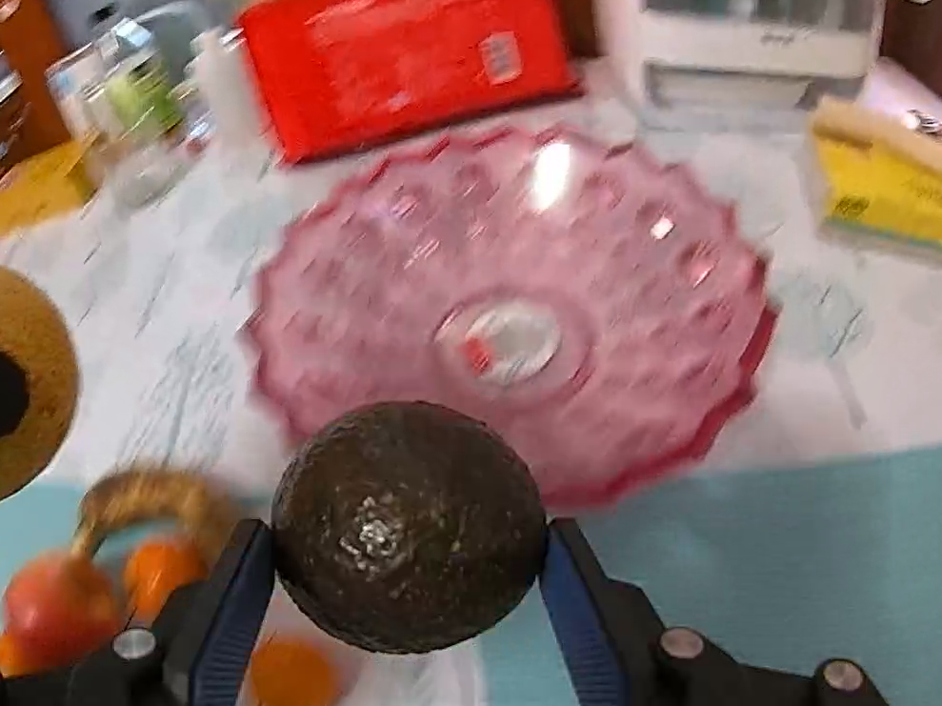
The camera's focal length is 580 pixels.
**Question:** Relative to the small orange at <295, 681>, does the dark avocado belong to the background or the foreground of the shot?
**Answer:** the foreground

**Question:** Measuring distance in pixels from the image's bottom edge, which of the small orange at <295, 681> or the dark avocado is closer?
**Answer:** the small orange

**Question:** Raising the minimum range of a depth filter until one of the dark avocado or the small orange at <295, 681> is dropped, which goes first?
**Answer:** the dark avocado

